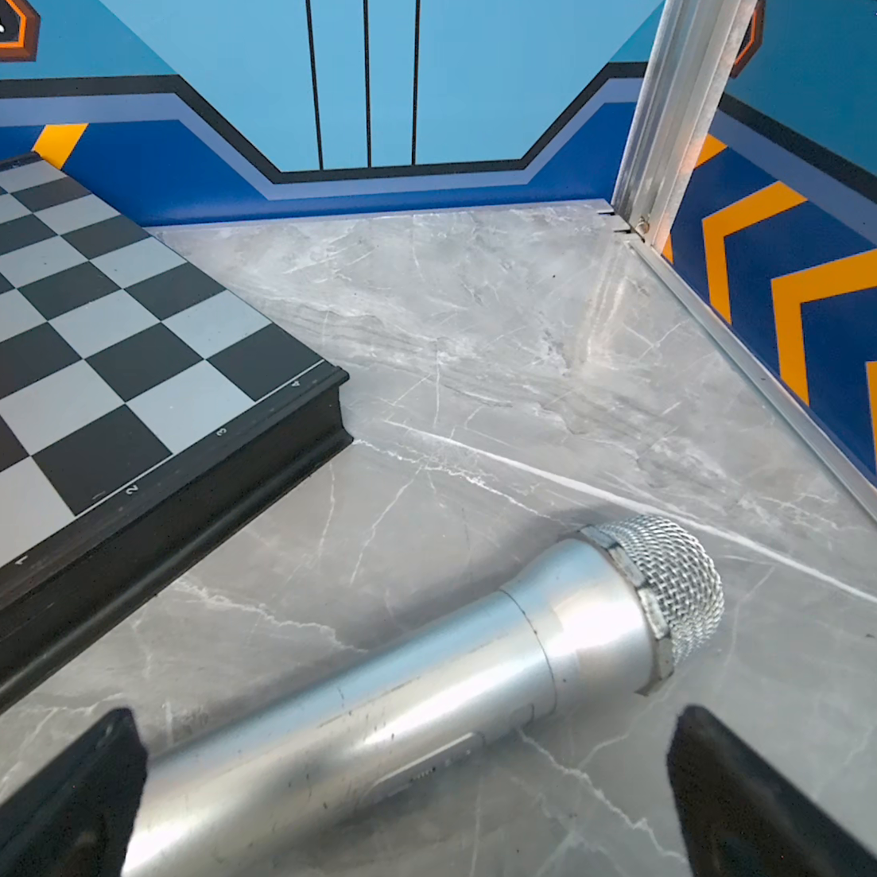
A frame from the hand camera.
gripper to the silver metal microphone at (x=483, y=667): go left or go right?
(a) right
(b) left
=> a
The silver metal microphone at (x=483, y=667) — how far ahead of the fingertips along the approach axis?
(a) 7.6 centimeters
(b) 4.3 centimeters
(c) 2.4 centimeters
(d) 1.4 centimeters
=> b
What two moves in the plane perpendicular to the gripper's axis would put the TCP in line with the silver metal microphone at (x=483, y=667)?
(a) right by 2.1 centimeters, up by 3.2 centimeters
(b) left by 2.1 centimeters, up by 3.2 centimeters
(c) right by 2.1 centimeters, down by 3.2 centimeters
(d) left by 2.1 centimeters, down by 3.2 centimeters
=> c
